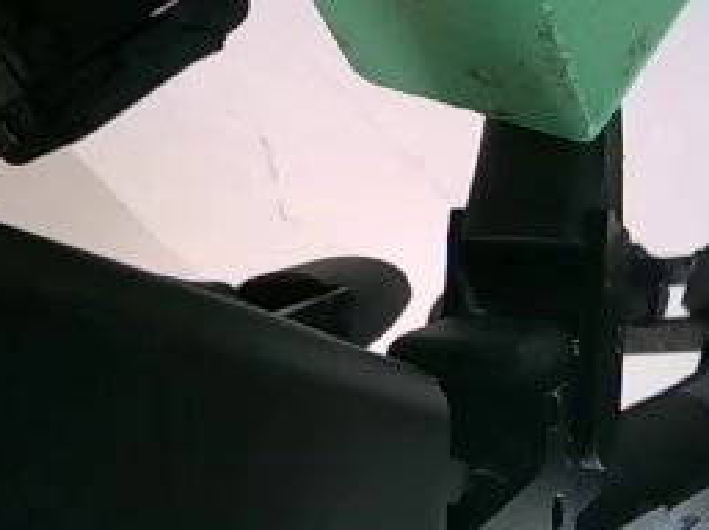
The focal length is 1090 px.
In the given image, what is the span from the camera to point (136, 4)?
8.8 cm

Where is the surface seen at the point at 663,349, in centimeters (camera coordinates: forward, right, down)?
(31.7, 8.9, 2.4)

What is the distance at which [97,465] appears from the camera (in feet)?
0.224

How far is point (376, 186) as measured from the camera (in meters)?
0.568

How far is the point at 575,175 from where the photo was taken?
0.470 ft

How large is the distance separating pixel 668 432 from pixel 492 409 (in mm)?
105

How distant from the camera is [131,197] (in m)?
0.794

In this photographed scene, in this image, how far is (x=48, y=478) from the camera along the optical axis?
0.066 meters

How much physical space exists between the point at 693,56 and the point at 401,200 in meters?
0.233

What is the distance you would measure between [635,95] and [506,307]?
0.268 m

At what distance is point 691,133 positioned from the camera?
392 mm

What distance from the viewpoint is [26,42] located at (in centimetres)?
8.3

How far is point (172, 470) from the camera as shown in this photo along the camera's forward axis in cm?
7.3

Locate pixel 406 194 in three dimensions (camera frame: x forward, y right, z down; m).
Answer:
(0.557, 0.027, -0.037)

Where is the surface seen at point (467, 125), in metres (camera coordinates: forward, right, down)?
(0.468, 0.049, -0.061)
